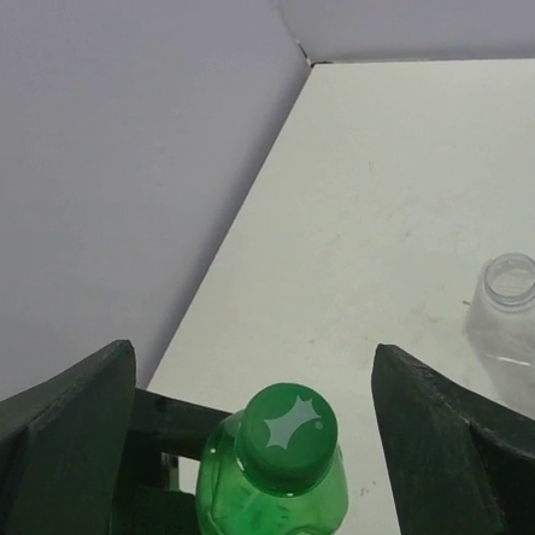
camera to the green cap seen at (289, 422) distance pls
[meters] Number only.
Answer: 0.155
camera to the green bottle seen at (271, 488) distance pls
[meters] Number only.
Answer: 0.156
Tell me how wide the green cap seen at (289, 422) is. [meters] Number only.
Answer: 0.028
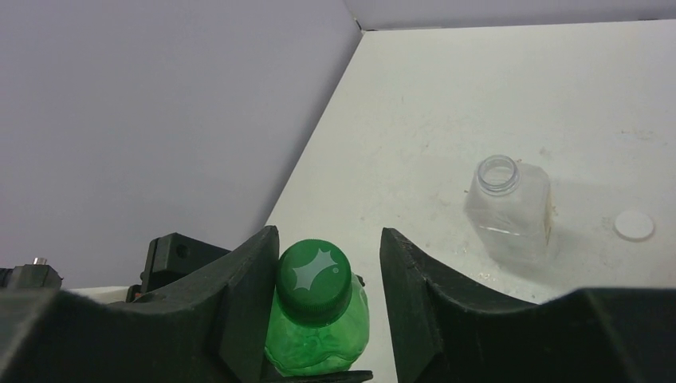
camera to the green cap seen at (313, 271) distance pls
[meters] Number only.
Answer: 0.125
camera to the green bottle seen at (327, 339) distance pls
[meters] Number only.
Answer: 0.166
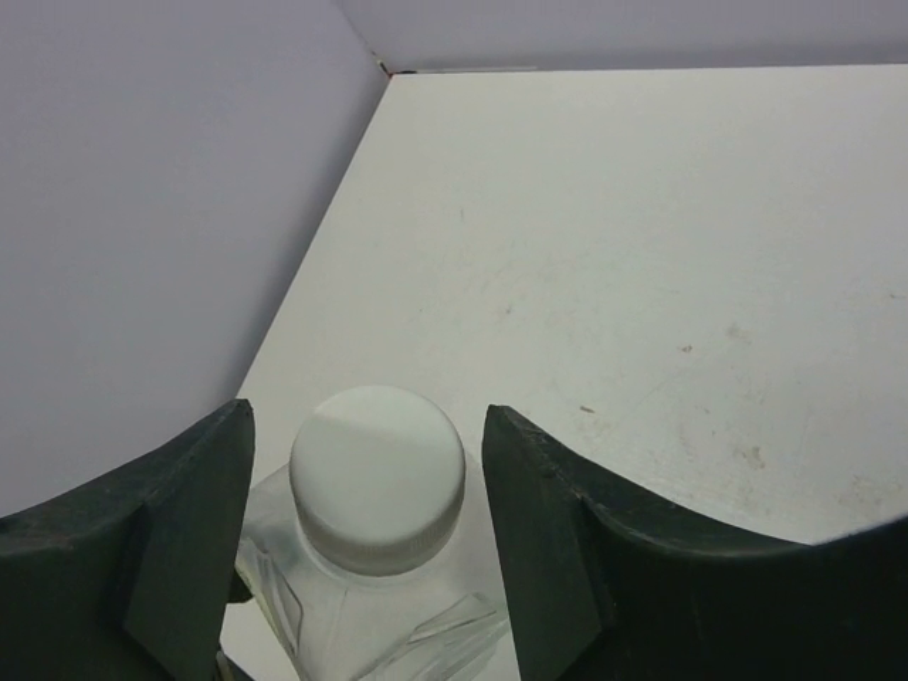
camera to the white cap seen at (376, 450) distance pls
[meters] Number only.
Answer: 0.146
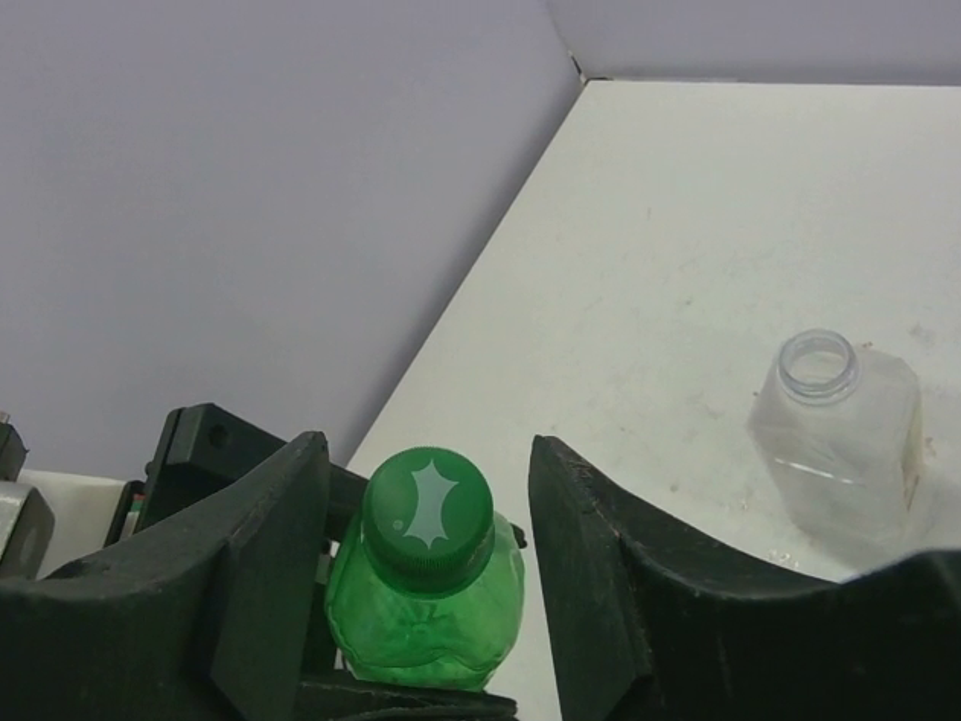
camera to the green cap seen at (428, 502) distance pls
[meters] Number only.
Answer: 0.145
